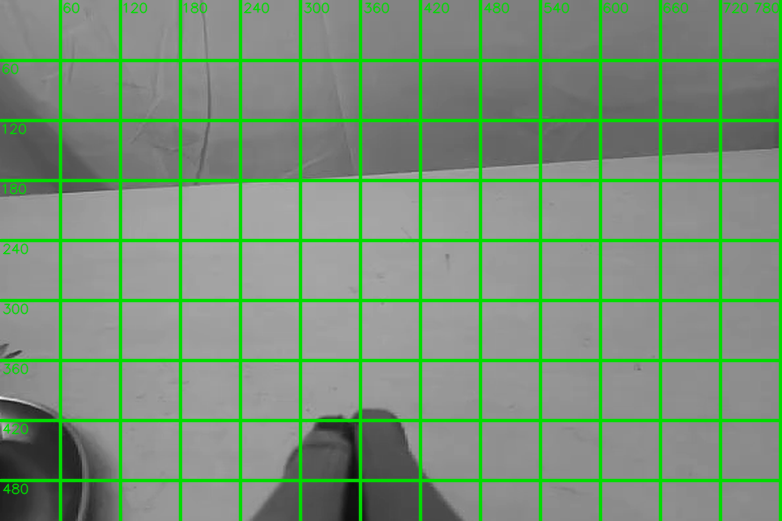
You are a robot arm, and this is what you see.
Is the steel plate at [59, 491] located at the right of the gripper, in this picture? no
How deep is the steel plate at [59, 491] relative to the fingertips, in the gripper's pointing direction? 20.8 centimetres
